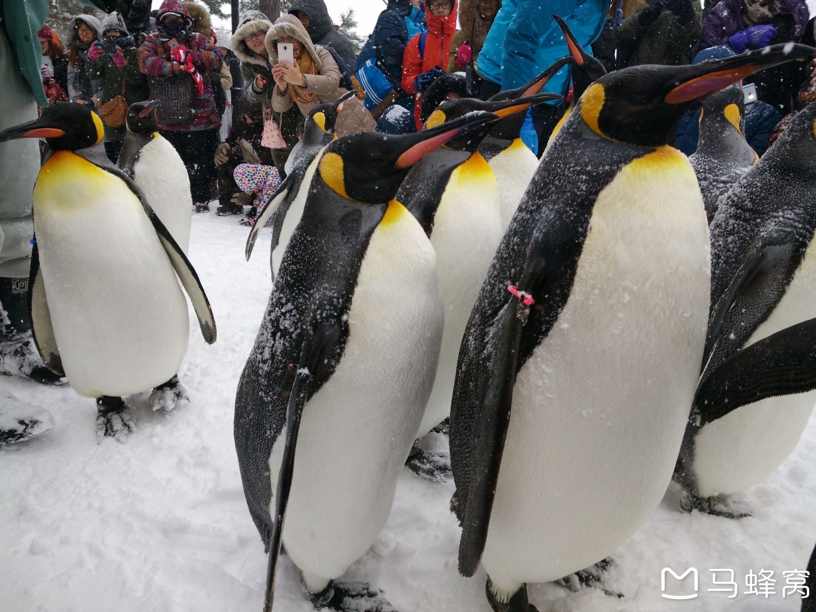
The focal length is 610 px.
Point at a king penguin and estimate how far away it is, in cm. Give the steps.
Pixel: (459, 230)
Edge pixels: (432, 475), (471, 99)
Span in the image = sqrt((471 - 432)^2 + (475 - 99)^2) = 378 px
Actual span: about 75.0 cm
Distance from the camera = focal length * actual span / span in the image = 610 * 75.0 / 378 = 121.0 cm
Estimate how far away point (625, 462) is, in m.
0.88
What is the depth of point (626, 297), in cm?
81.2
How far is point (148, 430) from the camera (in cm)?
153.6
